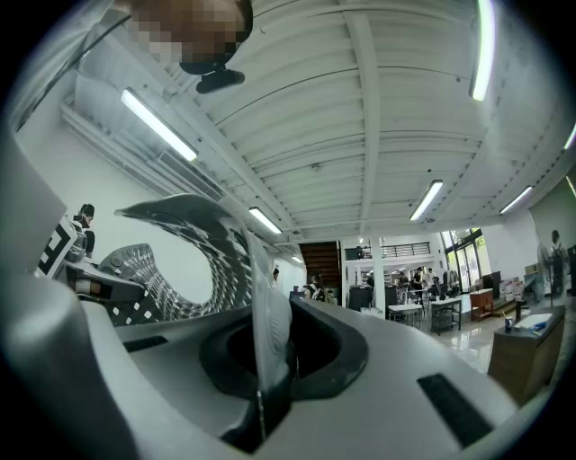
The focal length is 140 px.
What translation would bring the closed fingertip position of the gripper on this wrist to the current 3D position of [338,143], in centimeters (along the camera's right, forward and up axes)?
(59.3, 129.2, 108.1)

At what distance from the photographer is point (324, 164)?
172.7 cm

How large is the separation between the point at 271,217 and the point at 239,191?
1.068 meters

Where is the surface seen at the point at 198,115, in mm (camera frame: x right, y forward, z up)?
(-956, 1016, 1210)

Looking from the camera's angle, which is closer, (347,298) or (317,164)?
(317,164)

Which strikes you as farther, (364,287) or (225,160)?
(364,287)

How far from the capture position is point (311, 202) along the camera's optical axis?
2.582 m

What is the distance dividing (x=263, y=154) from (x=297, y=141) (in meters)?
0.485

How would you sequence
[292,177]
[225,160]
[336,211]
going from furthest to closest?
[336,211], [292,177], [225,160]

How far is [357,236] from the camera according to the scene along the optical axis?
3.455 metres

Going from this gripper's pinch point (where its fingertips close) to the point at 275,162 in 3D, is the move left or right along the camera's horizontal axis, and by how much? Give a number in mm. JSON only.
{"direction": "left", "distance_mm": 176}

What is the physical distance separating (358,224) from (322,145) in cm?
246.3

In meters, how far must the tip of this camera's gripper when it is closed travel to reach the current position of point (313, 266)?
4.807

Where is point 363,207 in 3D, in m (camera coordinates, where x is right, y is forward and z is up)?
(1.398, 2.372, 0.434)

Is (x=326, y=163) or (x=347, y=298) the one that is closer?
(x=326, y=163)

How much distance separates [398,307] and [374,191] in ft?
8.820

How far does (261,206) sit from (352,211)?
1946mm

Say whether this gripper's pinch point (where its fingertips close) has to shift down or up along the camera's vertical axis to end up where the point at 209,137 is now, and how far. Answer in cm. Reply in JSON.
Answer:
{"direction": "up", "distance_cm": 109.2}

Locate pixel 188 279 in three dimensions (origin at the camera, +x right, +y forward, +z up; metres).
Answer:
(-1.976, 2.226, -0.982)

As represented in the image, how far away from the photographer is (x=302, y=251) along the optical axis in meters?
4.709

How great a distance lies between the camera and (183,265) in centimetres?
217.8

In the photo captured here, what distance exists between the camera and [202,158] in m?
1.632

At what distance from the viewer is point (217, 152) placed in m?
1.420

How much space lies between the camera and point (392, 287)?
2.823 m

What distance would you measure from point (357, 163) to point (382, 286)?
2806 mm

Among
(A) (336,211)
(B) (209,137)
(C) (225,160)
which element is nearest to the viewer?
(B) (209,137)

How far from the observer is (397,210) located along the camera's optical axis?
2.544m
